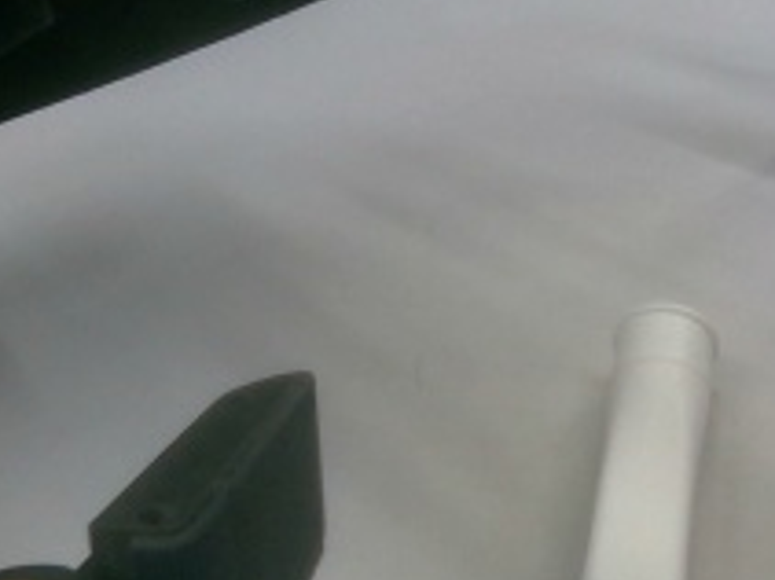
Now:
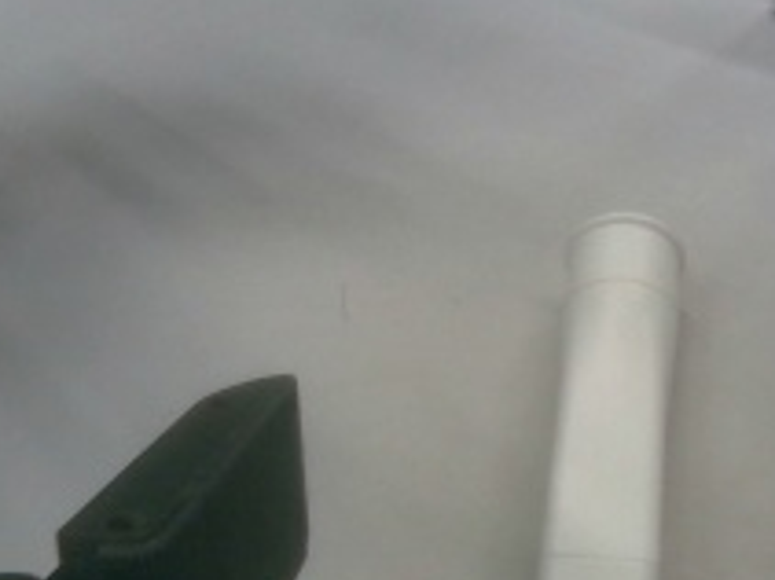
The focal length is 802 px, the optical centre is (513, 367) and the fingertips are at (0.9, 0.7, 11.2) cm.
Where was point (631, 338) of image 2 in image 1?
[668, 409]
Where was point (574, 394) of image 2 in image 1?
[616, 453]
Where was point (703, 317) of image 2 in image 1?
[733, 397]
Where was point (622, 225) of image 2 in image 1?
[664, 314]
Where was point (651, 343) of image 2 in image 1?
[686, 414]
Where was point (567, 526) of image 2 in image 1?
[604, 560]
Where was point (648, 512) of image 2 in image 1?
[676, 551]
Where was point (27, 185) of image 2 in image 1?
[131, 258]
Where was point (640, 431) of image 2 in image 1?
[672, 485]
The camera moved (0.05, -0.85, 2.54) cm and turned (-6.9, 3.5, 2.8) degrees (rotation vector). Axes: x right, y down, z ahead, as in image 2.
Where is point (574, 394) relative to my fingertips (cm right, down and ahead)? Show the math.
Same point in image 1: (616, 453)
Lens distortion: small
Corrected for the turn = (616, 453) rotated by (6.9, -3.5, -2.8) degrees = (568, 352)
Shift in y = 352 − 394 = -42 px
Pixels from centre = 352 − 367 = -15 px
Depth = (focal length × move down − pixels from centre × move ahead) ÷ shift = (802 × (-0.85) − (-15) × 2.54) ÷ (-42) = (-681.7 − (-38.1)) ÷ (-42) = -643.6 ÷ (-42) = 15.3 cm
Right of the camera = (x − centre x) × depth ÷ focal length = (574 − 513) × 15.3 ÷ 802 = 1.2 cm
Down from the camera = (y − centre y) × depth ÷ focal length = (394 − 367) × 15.3 ÷ 802 = 0.5 cm
Offset = (right, down, depth) − fingertips = (1.2, 0.5, 15.3) − (0.9, 0.7, 11.2) = (0.3, -0.2, 4.1) cm
Between the fingers? no
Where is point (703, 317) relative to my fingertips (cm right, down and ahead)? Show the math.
Same point in image 1: (733, 397)
Lens distortion: small
Corrected for the turn = (733, 397) rotated by (6.9, -3.5, -2.8) degrees = (681, 291)
Shift in y = 291 − 317 = -26 px
Pixels from centre = 291 − 367 = -76 px
Depth = (focal length × move down − pixels from centre × move ahead) ÷ shift = (802 × (-0.85) − (-76) × 2.54) ÷ (-26) = (-681.7 − (-193.04)) ÷ (-26) = -488.66 ÷ (-26) = 18.8 cm
Right of the camera = (x − centre x) × depth ÷ focal length = (703 − 513) × 18.8 ÷ 802 = 4.5 cm
Down from the camera = (y − centre y) × depth ÷ focal length = (317 − 367) × 18.8 ÷ 802 = -1.2 cm
Offset = (right, down, depth) − fingertips = (4.5, -1.2, 18.8) − (0.9, 0.7, 11.2) = (3.6, -1.9, 7.6) cm
Between the fingers? no
